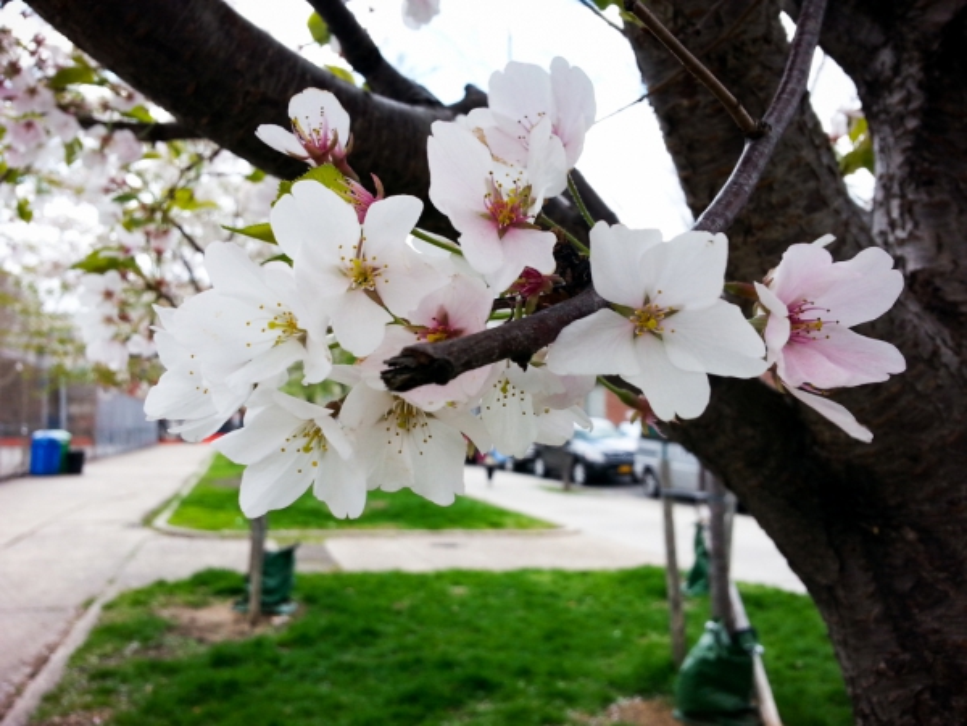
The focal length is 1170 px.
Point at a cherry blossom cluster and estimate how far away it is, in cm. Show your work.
Pixel: (474, 291)
Edges: (158, 336), (900, 278)
Size in pixels = sqrt((900 - 158)**2 + (336 - 278)**2) = 744 px
True size ~ 16.0 cm
Depth = focal length * true size / size in pixels = 1170 * 16.0 / 744 = 25.2 cm
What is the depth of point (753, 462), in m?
0.327
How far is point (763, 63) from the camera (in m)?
0.322
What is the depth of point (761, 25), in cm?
32.3
